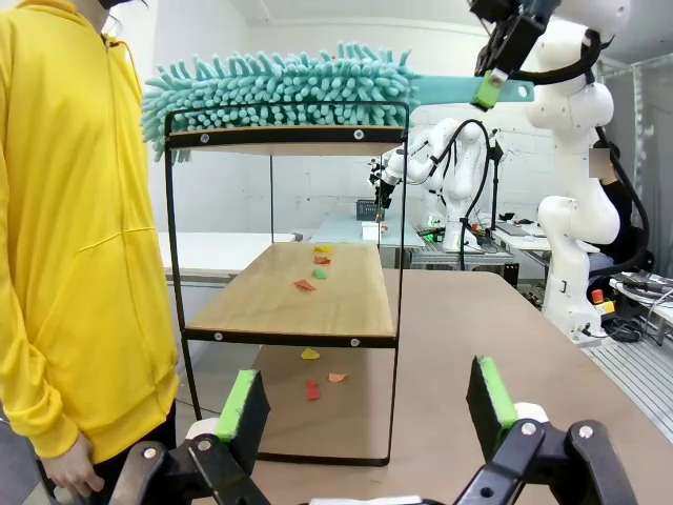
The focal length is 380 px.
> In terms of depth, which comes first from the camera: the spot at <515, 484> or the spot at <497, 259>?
the spot at <515, 484>
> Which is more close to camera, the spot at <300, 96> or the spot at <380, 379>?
the spot at <300, 96>
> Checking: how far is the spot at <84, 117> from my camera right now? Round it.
34 centimeters
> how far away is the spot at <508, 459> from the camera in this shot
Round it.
8 centimeters
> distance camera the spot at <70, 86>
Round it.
31 centimeters
